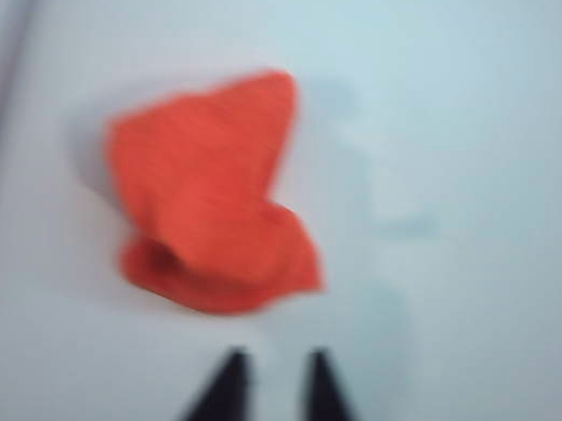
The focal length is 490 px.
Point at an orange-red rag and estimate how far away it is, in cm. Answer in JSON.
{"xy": [193, 159], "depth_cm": 27.0}
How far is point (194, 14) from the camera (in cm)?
29.6
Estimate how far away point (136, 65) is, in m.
0.284
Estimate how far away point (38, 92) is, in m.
0.263
